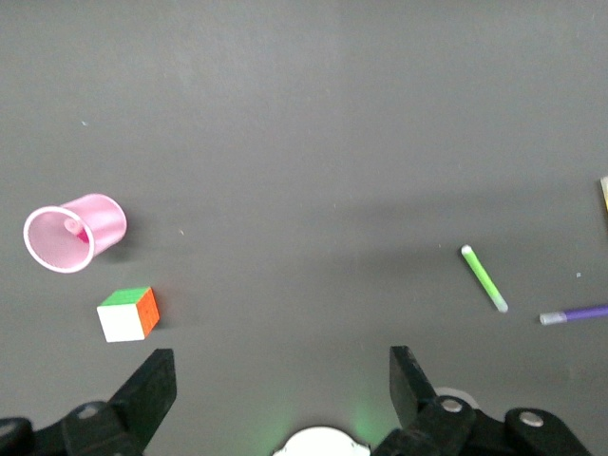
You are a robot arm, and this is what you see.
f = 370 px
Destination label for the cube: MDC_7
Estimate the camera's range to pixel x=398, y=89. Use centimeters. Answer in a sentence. The estimated depth of pixel x=398, y=89 from the camera is 50.2 centimeters.
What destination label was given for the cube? MDC_7
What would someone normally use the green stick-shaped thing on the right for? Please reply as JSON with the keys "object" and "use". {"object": "green marker", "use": "drawing or colouring"}
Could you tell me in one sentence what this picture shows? A grey surface seen from a robot gripper's camera, with a pink cup on its side holding a pink item, a colourful cube, a green marker, a purple marker and part of another object at the right edge.
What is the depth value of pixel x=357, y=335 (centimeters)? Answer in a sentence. The distance from the camera to pixel x=357, y=335 is 62.3 centimeters.
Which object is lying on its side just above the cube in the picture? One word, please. Cup
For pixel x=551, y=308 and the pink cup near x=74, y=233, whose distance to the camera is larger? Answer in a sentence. Given pixel x=551, y=308 and the pink cup near x=74, y=233, the farther one from the lens is pixel x=551, y=308.
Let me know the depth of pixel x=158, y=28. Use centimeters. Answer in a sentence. The distance from the camera to pixel x=158, y=28 comes out to 48.2 centimeters.
